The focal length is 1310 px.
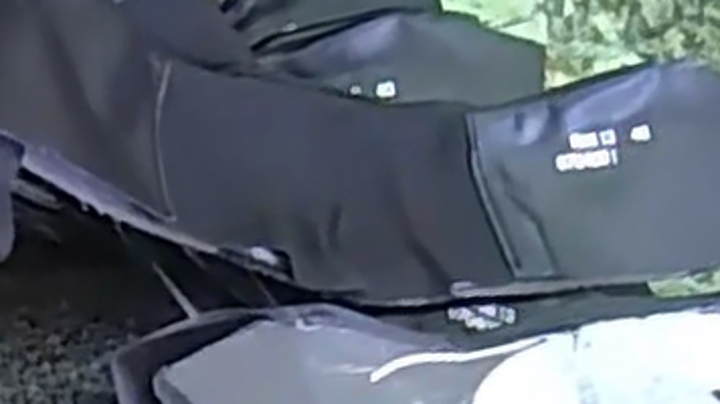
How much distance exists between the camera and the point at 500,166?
44.1 centimetres

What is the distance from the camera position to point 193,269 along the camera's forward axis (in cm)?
37.8

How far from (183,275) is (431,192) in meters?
0.091

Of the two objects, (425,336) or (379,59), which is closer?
(425,336)

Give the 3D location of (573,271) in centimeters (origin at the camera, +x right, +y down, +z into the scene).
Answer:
(7.0, 2.3, 44.0)

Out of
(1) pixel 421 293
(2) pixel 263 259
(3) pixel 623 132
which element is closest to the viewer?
(2) pixel 263 259

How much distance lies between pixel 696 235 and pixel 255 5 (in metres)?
0.172

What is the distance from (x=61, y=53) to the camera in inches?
13.07

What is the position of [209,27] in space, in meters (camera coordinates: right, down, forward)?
(-0.047, -0.055, 0.409)

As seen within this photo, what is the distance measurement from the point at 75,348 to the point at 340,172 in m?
0.100

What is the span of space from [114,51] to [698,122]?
0.208 metres

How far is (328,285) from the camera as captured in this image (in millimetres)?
385

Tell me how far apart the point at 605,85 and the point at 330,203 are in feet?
0.351

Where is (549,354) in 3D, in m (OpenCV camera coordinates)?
(0.057, 0.047, 0.408)

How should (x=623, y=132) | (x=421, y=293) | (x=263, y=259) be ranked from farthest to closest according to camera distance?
(x=623, y=132) → (x=421, y=293) → (x=263, y=259)

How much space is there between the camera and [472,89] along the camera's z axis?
461 millimetres

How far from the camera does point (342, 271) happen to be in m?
0.390

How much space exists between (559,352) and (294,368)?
9.0 centimetres

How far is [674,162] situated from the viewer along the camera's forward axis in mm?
454

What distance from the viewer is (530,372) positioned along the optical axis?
15.88 inches

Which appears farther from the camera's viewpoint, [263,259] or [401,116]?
[401,116]

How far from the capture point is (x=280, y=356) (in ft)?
1.200
